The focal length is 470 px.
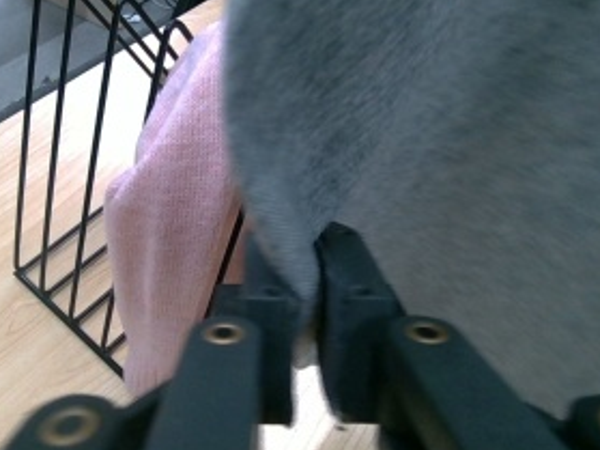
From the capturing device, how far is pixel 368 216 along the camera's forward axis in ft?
0.437

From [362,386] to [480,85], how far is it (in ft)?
0.240

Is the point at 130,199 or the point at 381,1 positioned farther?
the point at 130,199

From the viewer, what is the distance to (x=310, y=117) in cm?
8.9

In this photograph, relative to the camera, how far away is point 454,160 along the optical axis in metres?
0.128

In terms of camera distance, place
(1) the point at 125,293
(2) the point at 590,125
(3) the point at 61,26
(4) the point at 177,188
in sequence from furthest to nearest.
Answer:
(3) the point at 61,26, (1) the point at 125,293, (4) the point at 177,188, (2) the point at 590,125

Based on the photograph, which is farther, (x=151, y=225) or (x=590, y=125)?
(x=151, y=225)

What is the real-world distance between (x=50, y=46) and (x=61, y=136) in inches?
52.53

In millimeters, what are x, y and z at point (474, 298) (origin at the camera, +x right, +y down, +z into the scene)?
(57, 24, 160)

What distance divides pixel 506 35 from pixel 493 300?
8.4 cm

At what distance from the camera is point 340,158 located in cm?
9.7

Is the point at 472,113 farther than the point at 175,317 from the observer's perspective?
No

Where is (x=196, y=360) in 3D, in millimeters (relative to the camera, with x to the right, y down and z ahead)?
(-15, 19, 64)

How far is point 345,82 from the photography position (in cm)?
8.9

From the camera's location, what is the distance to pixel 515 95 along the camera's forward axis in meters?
0.114

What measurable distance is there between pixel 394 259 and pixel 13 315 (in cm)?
26.2

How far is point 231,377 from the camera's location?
2.40 inches

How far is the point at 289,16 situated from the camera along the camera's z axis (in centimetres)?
7.8

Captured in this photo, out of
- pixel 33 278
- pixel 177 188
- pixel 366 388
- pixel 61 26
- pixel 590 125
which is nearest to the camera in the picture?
pixel 366 388

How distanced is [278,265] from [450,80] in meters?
0.057

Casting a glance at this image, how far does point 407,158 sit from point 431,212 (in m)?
0.028

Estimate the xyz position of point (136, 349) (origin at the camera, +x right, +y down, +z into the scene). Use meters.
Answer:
(-0.082, 0.063, 0.226)

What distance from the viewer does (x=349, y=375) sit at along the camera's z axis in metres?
0.081
